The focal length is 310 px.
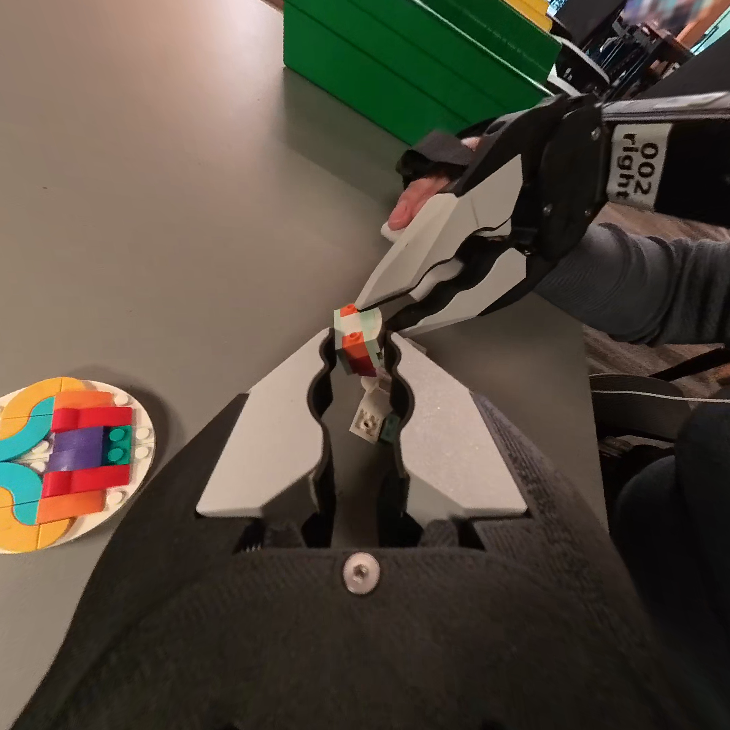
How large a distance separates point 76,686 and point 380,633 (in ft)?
0.137

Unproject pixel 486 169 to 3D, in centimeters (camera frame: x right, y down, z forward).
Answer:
(5.4, -8.7, 13.6)

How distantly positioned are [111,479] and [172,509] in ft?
0.268

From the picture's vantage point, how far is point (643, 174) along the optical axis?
155 mm

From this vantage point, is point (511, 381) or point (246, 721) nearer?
point (246, 721)

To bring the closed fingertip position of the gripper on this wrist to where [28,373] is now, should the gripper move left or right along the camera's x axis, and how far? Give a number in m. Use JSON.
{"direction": "left", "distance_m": 0.149}

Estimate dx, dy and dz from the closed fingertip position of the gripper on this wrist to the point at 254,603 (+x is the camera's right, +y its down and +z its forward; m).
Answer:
(-0.017, 0.051, -0.106)

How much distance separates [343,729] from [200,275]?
204mm

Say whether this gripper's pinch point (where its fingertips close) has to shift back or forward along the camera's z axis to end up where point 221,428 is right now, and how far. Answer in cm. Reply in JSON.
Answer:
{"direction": "back", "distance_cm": 7.0}

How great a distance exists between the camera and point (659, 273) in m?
0.290

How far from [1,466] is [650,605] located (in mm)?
423

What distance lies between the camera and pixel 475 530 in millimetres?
61

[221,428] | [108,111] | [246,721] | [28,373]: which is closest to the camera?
[246,721]

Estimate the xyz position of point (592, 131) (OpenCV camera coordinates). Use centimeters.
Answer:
(11.5, -11.8, 15.5)

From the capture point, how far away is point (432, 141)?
0.163m

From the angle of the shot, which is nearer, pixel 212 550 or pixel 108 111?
pixel 212 550

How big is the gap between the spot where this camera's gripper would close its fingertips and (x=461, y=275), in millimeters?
68

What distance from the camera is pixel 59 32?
0.781 ft

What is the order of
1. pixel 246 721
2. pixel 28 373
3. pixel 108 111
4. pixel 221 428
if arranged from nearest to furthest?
1. pixel 246 721
2. pixel 221 428
3. pixel 28 373
4. pixel 108 111

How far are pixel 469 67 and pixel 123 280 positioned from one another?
0.339m

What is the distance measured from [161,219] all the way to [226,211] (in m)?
0.041

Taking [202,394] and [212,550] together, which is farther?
[202,394]

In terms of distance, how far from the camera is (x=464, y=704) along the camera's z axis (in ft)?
0.125

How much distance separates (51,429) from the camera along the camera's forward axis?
4.54 inches

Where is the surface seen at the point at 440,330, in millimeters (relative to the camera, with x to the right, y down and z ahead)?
(59, -27, 238)

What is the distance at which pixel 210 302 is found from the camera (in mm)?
181

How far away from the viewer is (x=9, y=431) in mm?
115
